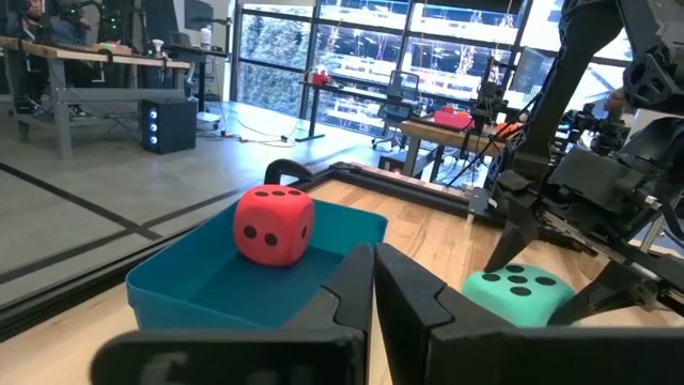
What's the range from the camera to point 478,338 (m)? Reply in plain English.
The scene depth at point 478,338 is 0.04 meters.

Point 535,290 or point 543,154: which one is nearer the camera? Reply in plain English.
Of point 535,290 and point 543,154, the one in front from the camera's view is point 535,290.

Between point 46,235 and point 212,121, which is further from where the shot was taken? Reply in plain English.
Of point 212,121 and point 46,235, the one sitting further away is point 212,121.

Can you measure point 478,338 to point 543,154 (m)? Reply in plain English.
The segment joining point 478,338 and point 543,154 has a length of 0.66 meters.

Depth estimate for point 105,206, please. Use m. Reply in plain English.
Seen from the camera, point 105,206 lies at a depth of 2.21 meters.

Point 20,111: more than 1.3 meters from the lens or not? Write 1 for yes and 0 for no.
1

